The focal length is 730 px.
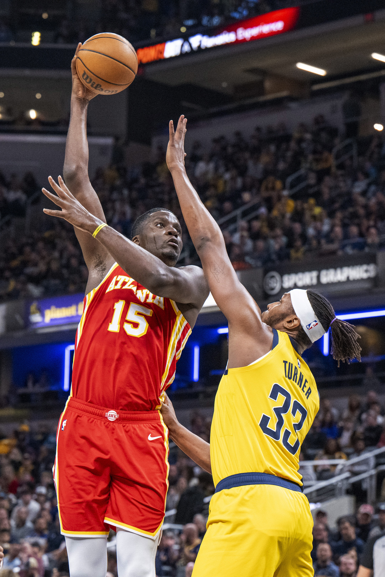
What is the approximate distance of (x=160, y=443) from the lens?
12.6 ft

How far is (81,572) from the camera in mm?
3561

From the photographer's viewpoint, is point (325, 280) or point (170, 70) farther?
point (170, 70)

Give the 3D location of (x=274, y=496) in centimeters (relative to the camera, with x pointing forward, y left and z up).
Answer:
(322, -36, -92)

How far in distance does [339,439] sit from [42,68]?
59.2 feet

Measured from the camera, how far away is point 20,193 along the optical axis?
2444 cm

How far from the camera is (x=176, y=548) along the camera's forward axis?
10.3m

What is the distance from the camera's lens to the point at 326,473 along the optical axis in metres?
11.4

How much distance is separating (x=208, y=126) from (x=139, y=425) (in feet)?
72.5

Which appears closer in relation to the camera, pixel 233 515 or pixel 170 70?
pixel 233 515

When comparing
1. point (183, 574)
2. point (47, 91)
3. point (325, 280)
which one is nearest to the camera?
point (183, 574)

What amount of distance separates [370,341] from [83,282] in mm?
7676

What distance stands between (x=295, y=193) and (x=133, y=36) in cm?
910

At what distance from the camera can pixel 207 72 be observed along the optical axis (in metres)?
25.2

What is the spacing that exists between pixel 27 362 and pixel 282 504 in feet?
75.2

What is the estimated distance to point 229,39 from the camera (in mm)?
21844

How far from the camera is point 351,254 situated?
1522 cm

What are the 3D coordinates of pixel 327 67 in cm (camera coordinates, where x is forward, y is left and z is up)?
(2394, -444, 729)

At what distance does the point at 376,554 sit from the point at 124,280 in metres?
3.12

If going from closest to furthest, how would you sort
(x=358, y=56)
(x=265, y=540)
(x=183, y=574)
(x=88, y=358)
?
(x=265, y=540) → (x=88, y=358) → (x=183, y=574) → (x=358, y=56)

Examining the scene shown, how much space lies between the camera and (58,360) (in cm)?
2509

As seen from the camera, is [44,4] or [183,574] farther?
[44,4]

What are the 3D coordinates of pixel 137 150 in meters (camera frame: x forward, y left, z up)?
(26.17, 1.96, 4.97)
